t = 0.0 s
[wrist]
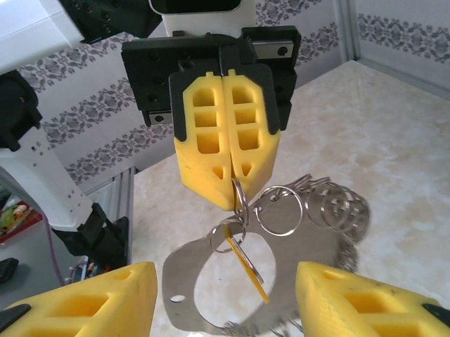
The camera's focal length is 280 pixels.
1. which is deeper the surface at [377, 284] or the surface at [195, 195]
surface at [195, 195]
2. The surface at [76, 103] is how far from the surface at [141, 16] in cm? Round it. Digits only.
61
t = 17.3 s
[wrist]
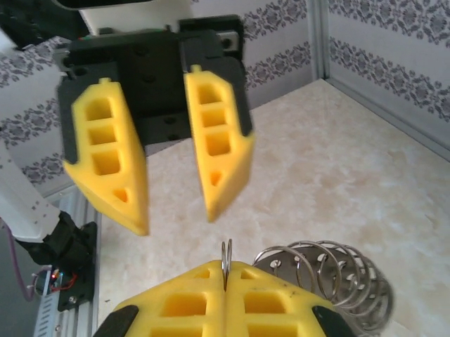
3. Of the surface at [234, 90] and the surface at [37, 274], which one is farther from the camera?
surface at [37, 274]
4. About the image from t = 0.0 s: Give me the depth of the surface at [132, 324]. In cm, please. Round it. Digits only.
7
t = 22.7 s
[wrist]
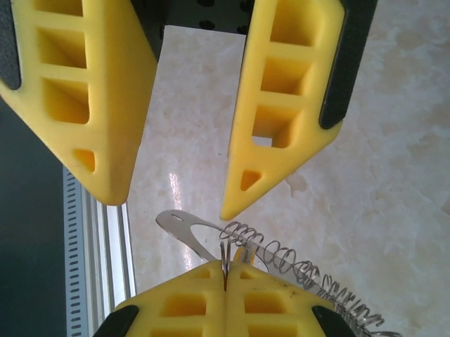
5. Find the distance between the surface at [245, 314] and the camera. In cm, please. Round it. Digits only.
6
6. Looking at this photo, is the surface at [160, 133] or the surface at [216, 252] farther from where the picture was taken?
surface at [160, 133]
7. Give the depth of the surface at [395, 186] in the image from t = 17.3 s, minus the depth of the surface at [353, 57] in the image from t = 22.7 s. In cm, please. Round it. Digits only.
44
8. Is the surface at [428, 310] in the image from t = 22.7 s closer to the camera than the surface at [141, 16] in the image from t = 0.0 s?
nope
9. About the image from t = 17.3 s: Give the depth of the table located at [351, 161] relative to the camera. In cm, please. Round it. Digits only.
57
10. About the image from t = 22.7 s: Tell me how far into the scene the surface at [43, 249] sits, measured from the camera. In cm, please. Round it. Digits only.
49
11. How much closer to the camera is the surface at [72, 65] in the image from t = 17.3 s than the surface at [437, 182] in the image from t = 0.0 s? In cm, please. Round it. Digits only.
29
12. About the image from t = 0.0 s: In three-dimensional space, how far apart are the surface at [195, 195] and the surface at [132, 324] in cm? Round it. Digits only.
56
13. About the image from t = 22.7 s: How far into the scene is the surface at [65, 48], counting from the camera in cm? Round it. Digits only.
7
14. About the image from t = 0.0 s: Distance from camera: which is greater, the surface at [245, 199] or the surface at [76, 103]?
surface at [76, 103]
